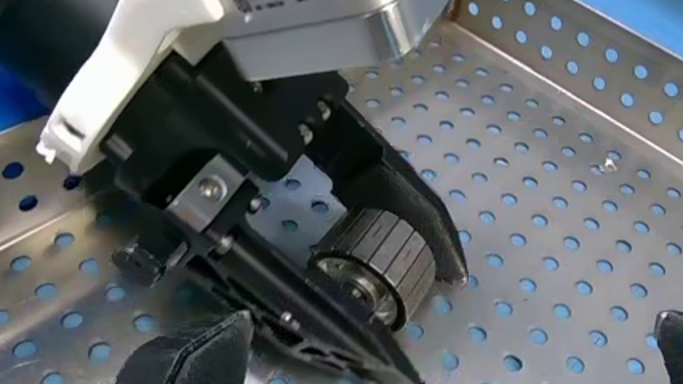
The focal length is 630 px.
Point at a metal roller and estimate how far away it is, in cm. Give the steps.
Pixel: (375, 253)
Edges: (336, 224), (423, 297)
Size in pixels = √((423 - 336)² + (297 - 224)²) = 114 px
Real size ≈ 3.5 cm
Distance from the camera = focal length × real size / size in pixels = 630 × 3.5 / 114 = 19.3 cm
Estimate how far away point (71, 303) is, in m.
0.189
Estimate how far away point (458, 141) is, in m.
0.265
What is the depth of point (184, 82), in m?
0.130
